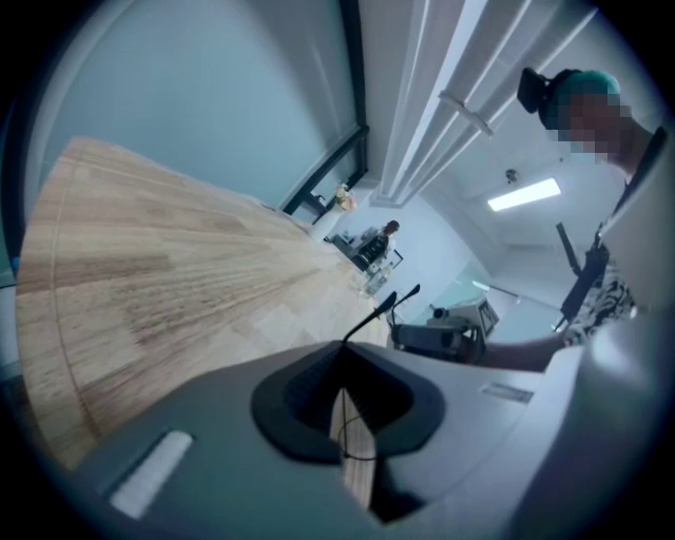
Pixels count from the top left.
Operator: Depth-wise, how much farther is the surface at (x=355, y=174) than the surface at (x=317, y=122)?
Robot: Along the optical axis, the surface at (x=355, y=174) is offset behind the surface at (x=317, y=122) by 1259 mm.
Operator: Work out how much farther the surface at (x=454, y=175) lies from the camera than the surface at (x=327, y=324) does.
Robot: The extra depth of the surface at (x=454, y=175) over the surface at (x=327, y=324) is 2426 mm.
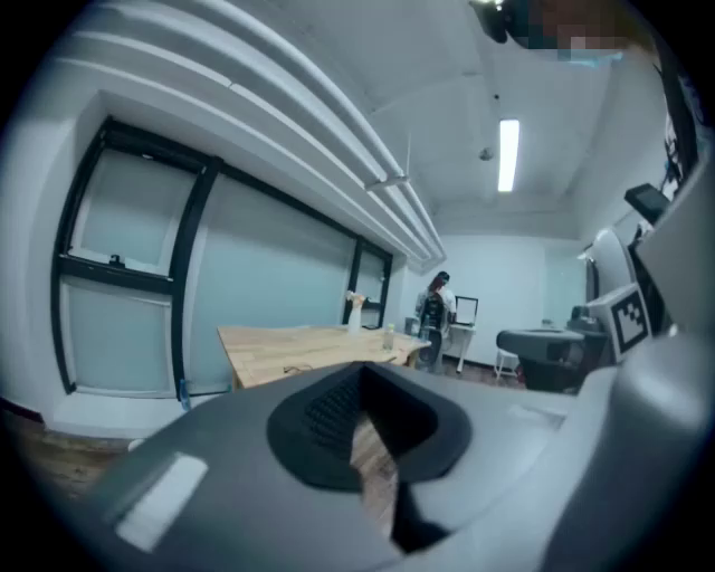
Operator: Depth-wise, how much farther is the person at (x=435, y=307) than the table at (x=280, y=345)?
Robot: Along the optical axis, the person at (x=435, y=307) is offset behind the table at (x=280, y=345) by 1174 mm.
